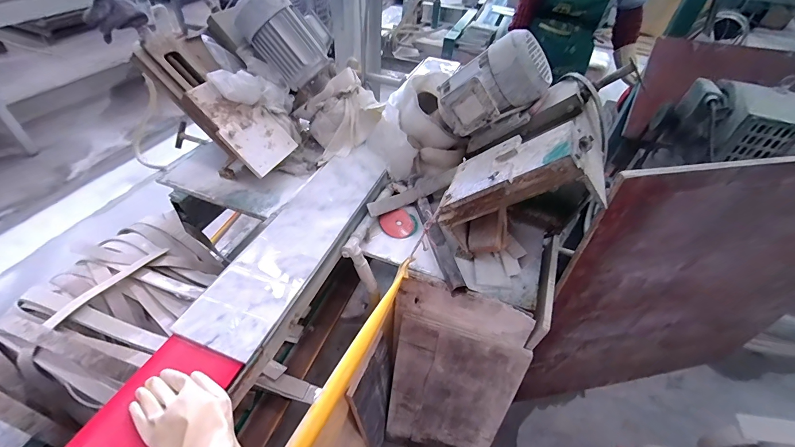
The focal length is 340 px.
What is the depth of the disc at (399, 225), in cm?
86.5
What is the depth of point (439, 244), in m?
0.797
